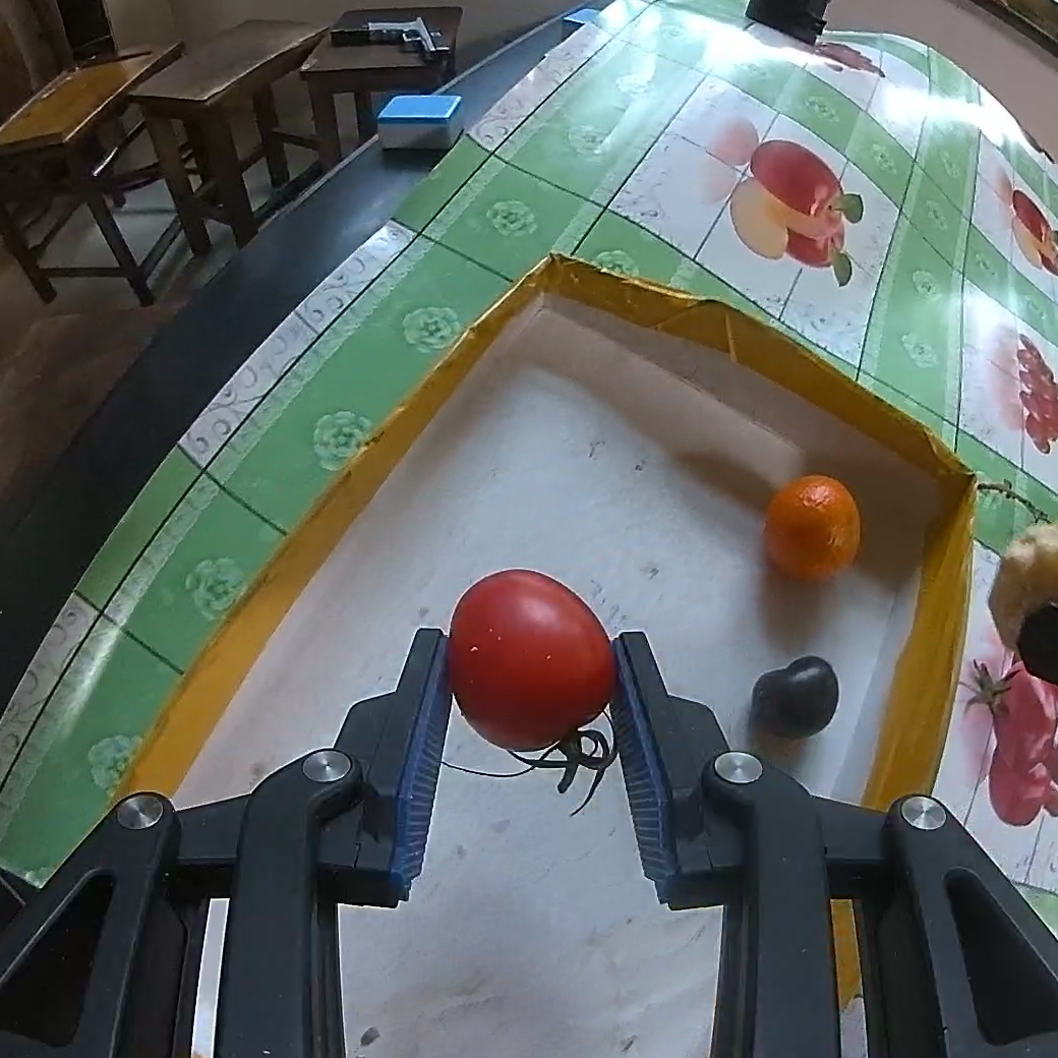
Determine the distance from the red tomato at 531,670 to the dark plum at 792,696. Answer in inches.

4.4 inches

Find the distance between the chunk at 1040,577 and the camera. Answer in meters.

0.112 meters

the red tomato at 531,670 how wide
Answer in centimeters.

2.9 centimeters

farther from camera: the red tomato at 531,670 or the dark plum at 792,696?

The dark plum

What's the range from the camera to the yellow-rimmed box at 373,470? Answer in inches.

7.3 inches

